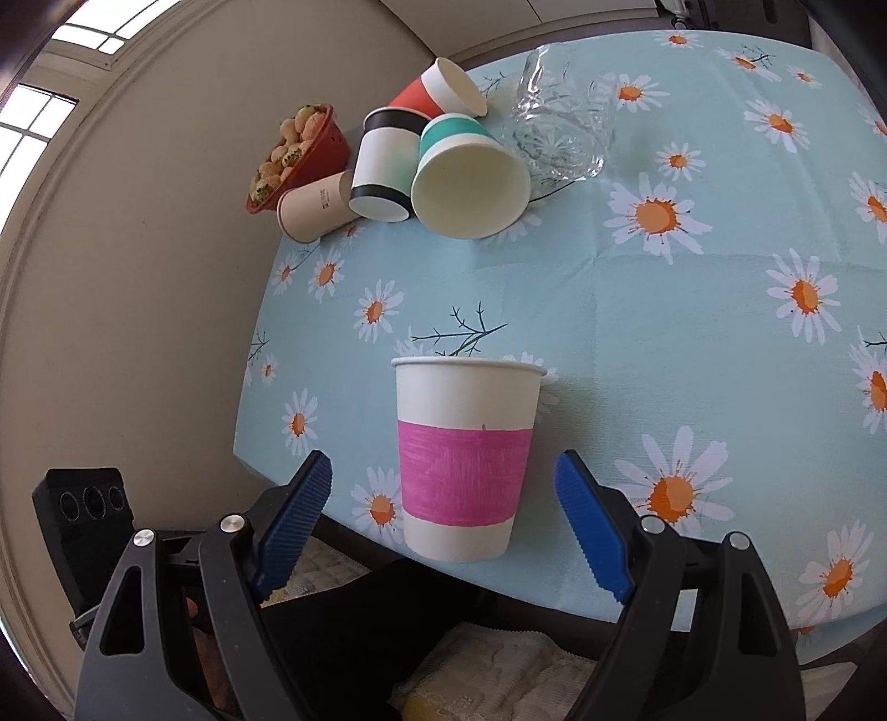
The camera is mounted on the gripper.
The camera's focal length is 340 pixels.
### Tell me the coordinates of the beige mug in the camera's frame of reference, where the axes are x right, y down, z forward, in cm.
(-12.3, -16.0, 29.7)

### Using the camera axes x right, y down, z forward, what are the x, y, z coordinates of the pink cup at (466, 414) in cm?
(1.1, 1.8, 13.0)

